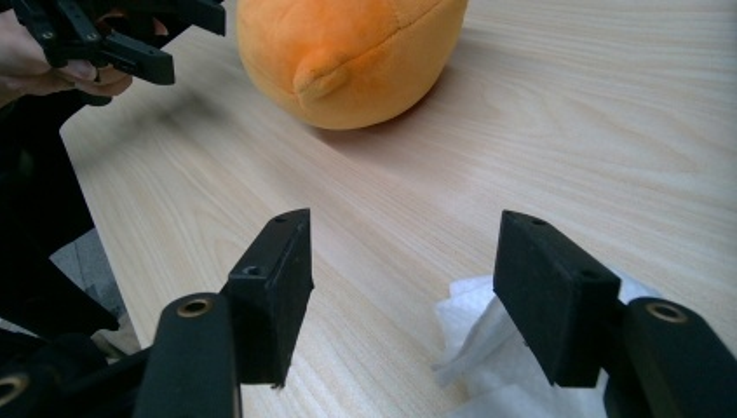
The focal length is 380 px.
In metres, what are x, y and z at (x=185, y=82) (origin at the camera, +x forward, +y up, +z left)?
(0.409, 0.138, 0.199)

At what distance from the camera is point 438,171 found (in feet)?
0.679

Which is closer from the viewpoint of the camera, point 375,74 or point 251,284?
point 251,284

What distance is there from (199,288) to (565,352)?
0.658ft

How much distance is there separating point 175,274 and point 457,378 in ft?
0.592

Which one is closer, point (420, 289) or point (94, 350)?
point (420, 289)

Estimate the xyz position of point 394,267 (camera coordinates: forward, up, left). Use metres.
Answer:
(0.181, -0.028, -0.012)

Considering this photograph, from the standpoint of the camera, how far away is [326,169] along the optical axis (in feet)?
0.789

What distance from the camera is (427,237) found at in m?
0.184

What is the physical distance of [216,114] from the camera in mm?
339

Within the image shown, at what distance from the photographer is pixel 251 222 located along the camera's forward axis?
236mm

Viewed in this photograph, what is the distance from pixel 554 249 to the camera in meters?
0.078

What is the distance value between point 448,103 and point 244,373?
8.05 inches

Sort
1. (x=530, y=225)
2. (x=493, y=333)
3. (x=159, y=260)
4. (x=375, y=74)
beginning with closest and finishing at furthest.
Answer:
(x=530, y=225) < (x=493, y=333) < (x=375, y=74) < (x=159, y=260)

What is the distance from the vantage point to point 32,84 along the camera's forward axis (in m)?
0.307

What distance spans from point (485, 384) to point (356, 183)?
0.127m

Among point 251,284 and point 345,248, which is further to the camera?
point 345,248

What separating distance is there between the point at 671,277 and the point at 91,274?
1762mm

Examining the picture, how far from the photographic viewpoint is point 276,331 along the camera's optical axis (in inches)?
2.78

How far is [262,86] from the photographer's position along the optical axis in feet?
0.721

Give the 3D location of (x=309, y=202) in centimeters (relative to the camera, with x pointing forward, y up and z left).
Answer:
(22.8, 0.4, 3.6)

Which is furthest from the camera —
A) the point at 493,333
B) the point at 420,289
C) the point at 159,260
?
the point at 159,260

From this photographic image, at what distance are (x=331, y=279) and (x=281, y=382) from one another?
0.116 m
